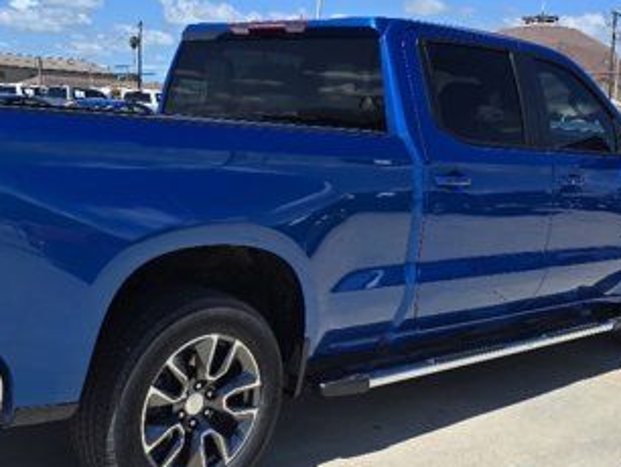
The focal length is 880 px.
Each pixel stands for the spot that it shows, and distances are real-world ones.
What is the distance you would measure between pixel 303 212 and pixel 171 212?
2.07 feet

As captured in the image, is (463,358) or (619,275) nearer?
(463,358)

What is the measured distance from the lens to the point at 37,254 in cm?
266

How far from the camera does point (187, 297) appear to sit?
10.4 feet

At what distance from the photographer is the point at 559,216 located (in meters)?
4.90

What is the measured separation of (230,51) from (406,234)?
1.50 meters

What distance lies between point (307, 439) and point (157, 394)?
4.17ft

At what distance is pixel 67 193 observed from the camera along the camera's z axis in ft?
8.84

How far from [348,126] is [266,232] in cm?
102

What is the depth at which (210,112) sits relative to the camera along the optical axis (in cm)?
471

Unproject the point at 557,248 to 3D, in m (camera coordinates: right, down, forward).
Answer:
(1.35, 0.09, 4.96)

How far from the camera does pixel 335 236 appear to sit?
3.57m

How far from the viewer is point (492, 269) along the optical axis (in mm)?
4469

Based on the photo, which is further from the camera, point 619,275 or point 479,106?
point 619,275

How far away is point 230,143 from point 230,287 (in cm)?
72

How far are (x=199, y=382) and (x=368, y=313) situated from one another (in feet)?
2.97

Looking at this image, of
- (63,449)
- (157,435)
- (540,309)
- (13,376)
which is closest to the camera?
(13,376)

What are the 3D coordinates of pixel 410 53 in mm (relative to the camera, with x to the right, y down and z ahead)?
(459, -829, 4150)

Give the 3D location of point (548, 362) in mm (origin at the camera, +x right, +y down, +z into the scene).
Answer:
(1551, 845, 5884)

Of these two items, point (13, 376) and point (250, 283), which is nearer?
point (13, 376)

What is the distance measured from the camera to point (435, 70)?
13.9 ft

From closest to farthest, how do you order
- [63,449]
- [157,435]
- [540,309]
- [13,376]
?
[13,376] < [157,435] < [63,449] < [540,309]

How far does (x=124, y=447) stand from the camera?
9.96ft
